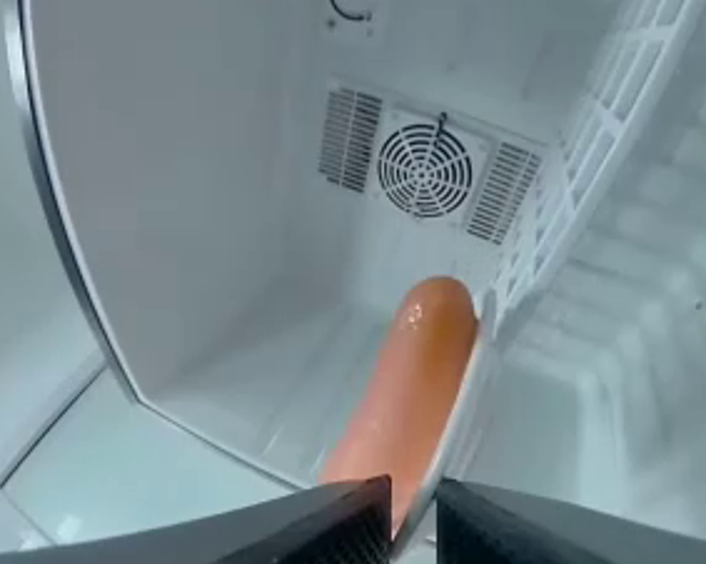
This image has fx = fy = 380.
Find the real distance, not the image one, between the spot at pixel (462,260) and the spot at pixel (492,482).
about 20.0 cm
Estimate how far from the lens the spot at pixel (250,38) is.
about 25.1 cm
Need depth of the spot at pixel (662,46) from the camera.
about 8.1 cm
How far back from the lens is the spot at pixel (492,482)?
about 27.8 cm
What's the depth of the spot at pixel (76,163) in this frame?
about 17.8 cm
Judging from the image, how far is the spot at pixel (238,170) from the spot at pixel (662,46)?
about 29.4 cm
